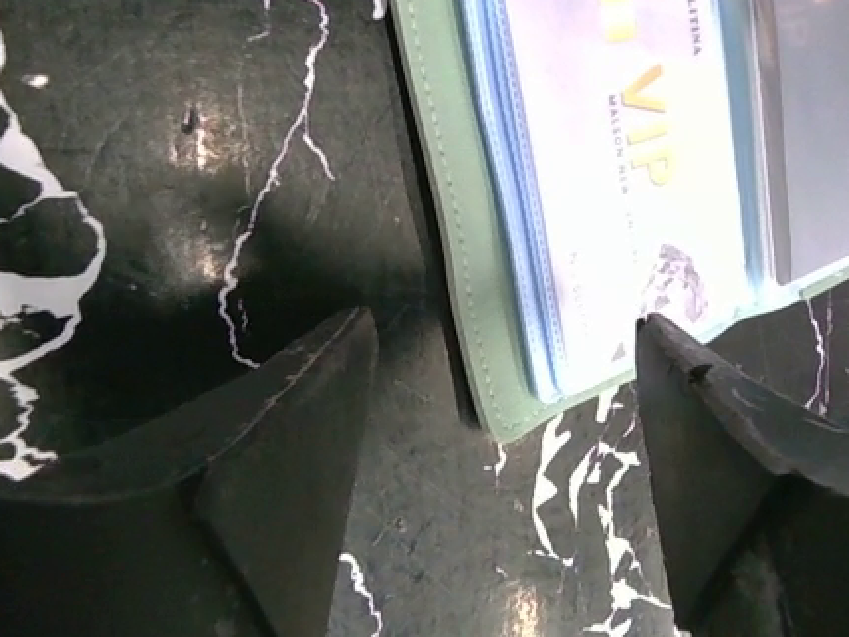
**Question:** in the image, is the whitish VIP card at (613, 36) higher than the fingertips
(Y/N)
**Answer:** Y.

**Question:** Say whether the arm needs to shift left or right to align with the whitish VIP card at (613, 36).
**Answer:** I'd say right.

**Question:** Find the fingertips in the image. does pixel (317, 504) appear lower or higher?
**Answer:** Pixel (317, 504) is lower in the image.

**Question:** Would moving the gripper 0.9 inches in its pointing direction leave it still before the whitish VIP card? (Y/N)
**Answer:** Y

